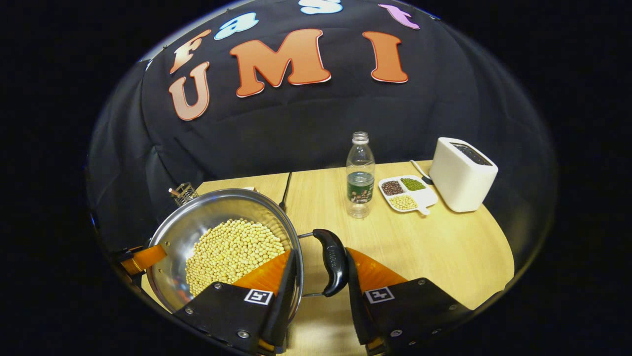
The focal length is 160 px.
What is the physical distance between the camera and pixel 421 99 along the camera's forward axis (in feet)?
1.614

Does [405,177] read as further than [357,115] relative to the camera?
No

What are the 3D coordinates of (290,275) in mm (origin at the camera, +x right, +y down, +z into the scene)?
(-19, 81, 95)

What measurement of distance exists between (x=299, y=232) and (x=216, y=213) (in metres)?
0.207

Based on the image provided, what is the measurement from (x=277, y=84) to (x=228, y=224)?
1.720 feet

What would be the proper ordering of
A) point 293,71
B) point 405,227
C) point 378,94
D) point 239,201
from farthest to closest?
point 378,94 → point 293,71 → point 405,227 → point 239,201

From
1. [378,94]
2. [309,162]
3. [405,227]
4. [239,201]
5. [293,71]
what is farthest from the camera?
[309,162]

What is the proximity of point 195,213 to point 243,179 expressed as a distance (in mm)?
431

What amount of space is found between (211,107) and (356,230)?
2.393ft

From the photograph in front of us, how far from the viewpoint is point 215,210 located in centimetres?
22.7

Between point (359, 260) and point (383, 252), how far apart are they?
22.2cm

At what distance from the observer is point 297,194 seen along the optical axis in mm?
499

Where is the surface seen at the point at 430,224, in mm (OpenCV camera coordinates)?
(284, 127, 303)

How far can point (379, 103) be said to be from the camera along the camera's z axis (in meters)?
0.532

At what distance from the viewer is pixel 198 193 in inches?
22.60

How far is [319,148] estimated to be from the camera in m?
0.648

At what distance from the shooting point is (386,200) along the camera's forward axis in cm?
41.5

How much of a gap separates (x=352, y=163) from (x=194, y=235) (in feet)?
1.122

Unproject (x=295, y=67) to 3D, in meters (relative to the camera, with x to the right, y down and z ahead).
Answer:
(-0.073, -0.446, 0.428)

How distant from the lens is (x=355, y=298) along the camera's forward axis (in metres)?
0.065

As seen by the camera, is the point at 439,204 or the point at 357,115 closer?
the point at 439,204

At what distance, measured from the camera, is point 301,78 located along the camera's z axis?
1.508ft

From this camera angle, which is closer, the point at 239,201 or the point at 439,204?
the point at 239,201
